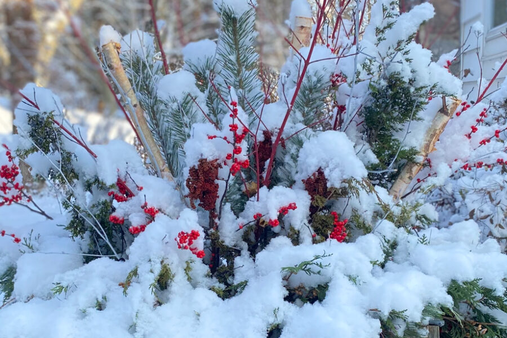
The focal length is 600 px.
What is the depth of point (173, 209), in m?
1.230
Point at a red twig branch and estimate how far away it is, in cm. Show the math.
Pixel: (59, 125)
Opposite edges: (18, 91), (96, 156)
Span in pixels = sqrt((96 - 18)**2 + (156 - 91)**2) = 102 px
Physical span ~ 20.7 cm
Depth = focal length * physical span / span in pixels = 600 * 20.7 / 102 = 121.8 cm
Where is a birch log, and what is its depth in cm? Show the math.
Pixel: (138, 110)
Opposite edges: (106, 43), (168, 179)
Span in pixels = sqrt((168 - 106)**2 + (179 - 43)**2) = 149 px
Physical span ~ 31.6 cm
Depth = focal length * physical span / span in pixels = 600 * 31.6 / 149 = 127.2 cm
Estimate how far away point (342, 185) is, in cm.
116.9
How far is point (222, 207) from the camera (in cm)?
122.9
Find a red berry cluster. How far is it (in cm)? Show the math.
Pixel: (235, 143)
Opposite edges: (232, 101), (235, 174)
Span in pixels = sqrt((235 - 232)**2 + (174 - 101)**2) = 73 px
Physical span ~ 13.8 cm
Depth = focal length * physical span / span in pixels = 600 * 13.8 / 73 = 113.4 cm
